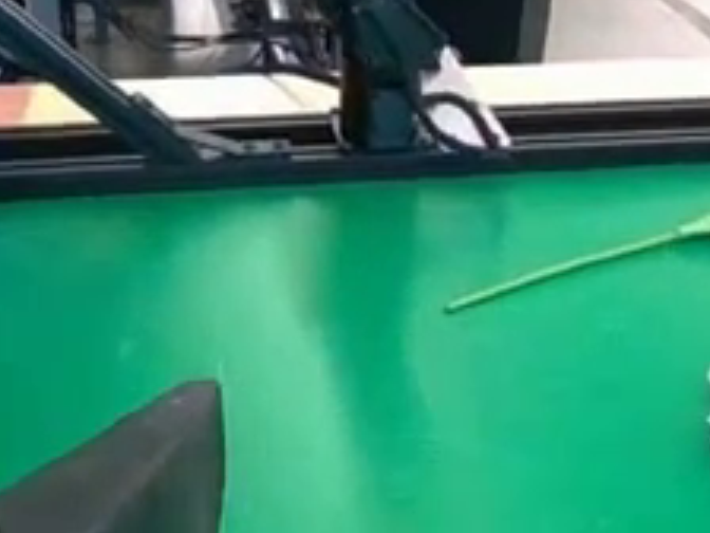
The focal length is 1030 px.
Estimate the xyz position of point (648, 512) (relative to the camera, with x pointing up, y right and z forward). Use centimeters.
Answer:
(-10.8, 13.0, 45.1)

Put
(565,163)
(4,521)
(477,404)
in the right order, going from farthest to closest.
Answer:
(565,163) > (477,404) > (4,521)

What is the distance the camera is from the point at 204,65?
2.652 metres

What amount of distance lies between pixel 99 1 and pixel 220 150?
7.607ft

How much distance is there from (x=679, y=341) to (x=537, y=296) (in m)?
0.083

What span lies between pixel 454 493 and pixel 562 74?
1.609 ft

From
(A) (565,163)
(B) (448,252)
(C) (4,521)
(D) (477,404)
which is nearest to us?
(C) (4,521)

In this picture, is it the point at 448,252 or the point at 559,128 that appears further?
the point at 559,128

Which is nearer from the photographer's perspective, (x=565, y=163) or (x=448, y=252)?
(x=448, y=252)

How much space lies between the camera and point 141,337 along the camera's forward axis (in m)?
0.549

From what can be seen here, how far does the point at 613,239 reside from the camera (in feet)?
2.105

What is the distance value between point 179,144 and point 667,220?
0.321m

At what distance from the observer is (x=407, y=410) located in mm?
504

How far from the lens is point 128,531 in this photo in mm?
76

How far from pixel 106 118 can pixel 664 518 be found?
0.413 m

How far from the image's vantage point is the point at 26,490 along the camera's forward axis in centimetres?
7.9

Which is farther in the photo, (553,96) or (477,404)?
(553,96)

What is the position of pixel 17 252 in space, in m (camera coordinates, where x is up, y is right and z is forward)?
(0.009, -0.203, 0.619)

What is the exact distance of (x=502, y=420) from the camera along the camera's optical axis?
0.501 metres

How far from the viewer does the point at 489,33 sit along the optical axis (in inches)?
105.20

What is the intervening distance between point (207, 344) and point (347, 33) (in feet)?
0.765

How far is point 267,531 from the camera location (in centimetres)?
43.8

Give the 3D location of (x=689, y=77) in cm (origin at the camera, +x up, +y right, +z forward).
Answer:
(15.8, 28.1, 85.6)
